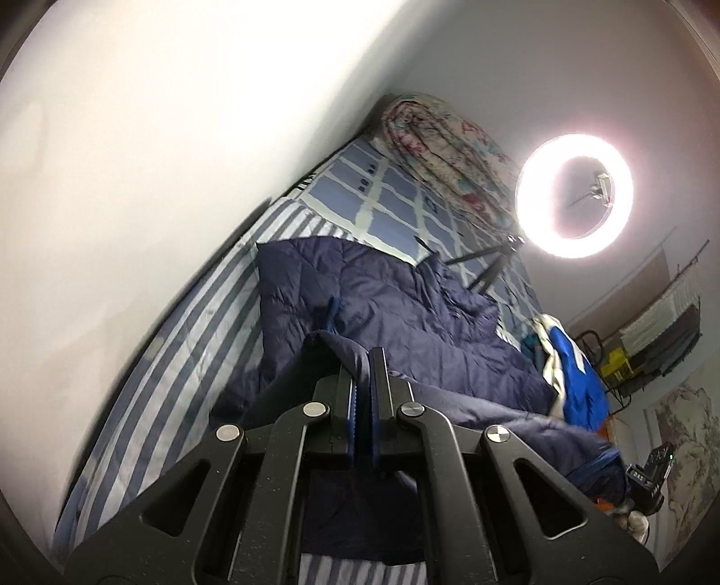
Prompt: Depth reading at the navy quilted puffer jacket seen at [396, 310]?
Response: About 15.8 inches

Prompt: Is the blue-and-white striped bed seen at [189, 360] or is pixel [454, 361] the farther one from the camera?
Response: Pixel [454, 361]

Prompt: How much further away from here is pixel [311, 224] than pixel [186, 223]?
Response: About 8.8 inches

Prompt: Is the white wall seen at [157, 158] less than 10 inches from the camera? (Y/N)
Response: Y

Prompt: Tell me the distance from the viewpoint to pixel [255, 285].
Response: About 12.2 inches

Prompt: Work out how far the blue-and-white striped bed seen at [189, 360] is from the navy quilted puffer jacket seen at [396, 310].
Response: About 11.2 inches

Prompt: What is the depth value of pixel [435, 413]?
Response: About 2.9 inches

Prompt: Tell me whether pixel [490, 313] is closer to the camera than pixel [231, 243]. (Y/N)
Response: N

